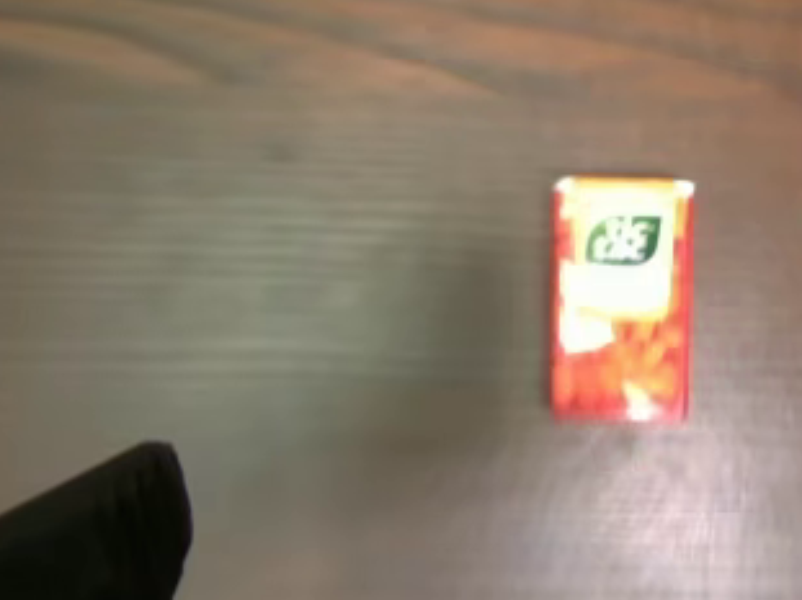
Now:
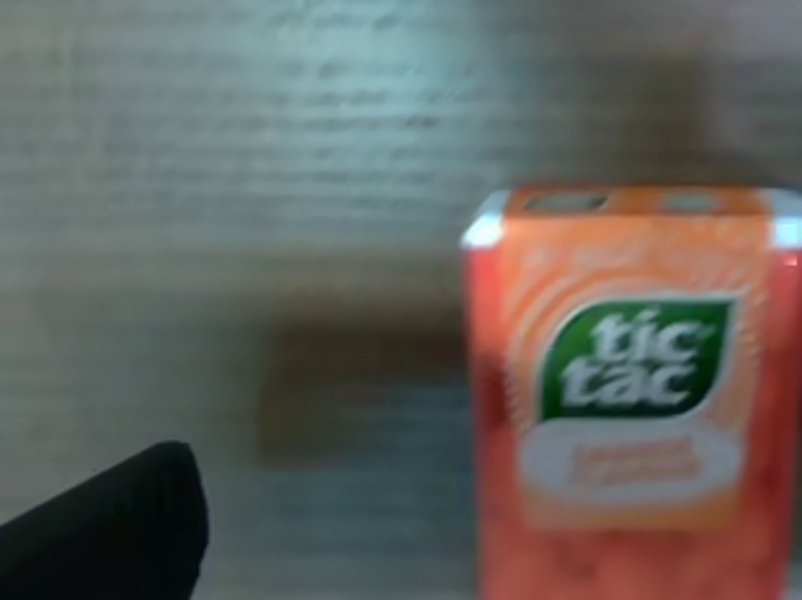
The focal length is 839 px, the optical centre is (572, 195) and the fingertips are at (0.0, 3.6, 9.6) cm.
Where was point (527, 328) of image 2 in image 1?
[579, 225]
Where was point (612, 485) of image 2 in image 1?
[614, 296]
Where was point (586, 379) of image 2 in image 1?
[604, 247]
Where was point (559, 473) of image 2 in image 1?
[593, 286]
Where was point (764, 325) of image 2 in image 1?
[674, 228]
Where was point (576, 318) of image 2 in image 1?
[599, 221]
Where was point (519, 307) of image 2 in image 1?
[576, 216]
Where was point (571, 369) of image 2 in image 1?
[597, 242]
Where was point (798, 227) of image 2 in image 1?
[686, 186]
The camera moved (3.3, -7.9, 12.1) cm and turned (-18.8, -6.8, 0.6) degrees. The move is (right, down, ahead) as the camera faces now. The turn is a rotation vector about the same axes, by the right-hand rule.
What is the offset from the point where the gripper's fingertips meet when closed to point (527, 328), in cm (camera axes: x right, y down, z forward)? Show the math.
Match in image 1: (579, 225)
Lens distortion: small
With the camera's turn undone = (579, 225) rotated by (18.8, 6.8, -0.6) degrees = (681, -59)
Shift in y = -59 − 328 = -387 px
Pixels from centre = -59 − 195 = -254 px
Depth = (focal length × move down − pixels from centre × move ahead) ÷ shift = (839 × (-7.9) − (-254) × 12.1) ÷ (-387) = (-6628.1 − (-3073.4)) ÷ (-387) = -3554.7 ÷ (-387) = 9.2 cm
Right of the camera = (x − centre x) × depth ÷ focal length = (527 − 572) × 9.2 ÷ 839 = -0.5 cm
Down from the camera = (y − centre y) × depth ÷ focal length = (328 − 195) × 9.2 ÷ 839 = 1.5 cm
Offset = (right, down, depth) − fingertips = (-0.5, 1.5, 9.2) − (0.0, 3.6, 9.6) = (-0.5, -2.1, -0.4) cm
Would the fingertips close on that exact spot? no
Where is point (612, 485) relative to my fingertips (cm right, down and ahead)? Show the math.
Match in image 1: (614, 296)
Lens distortion: small
With the camera's turn undone = (614, 296) rotated by (18.8, 6.8, -0.6) degrees = (717, 16)
Shift in y = 16 − 485 = -469 px
Pixels from centre = 16 − 195 = -179 px
Depth = (focal length × move down − pixels from centre × move ahead) ÷ shift = (839 × (-7.9) − (-179) × 12.1) ÷ (-469) = (-6628.1 − (-2165.9)) ÷ (-469) = -4462.2 ÷ (-469) = 9.5 cm
Right of the camera = (x − centre x) × depth ÷ focal length = (612 − 572) × 9.5 ÷ 839 = 0.5 cm
Down from the camera = (y − centre y) × depth ÷ focal length = (485 − 195) × 9.5 ÷ 839 = 3.3 cm
Offset = (right, down, depth) − fingertips = (0.5, 3.3, 9.5) − (0.0, 3.6, 9.6) = (0.5, -0.3, -0.1) cm
Would the fingertips close on that exact spot? yes
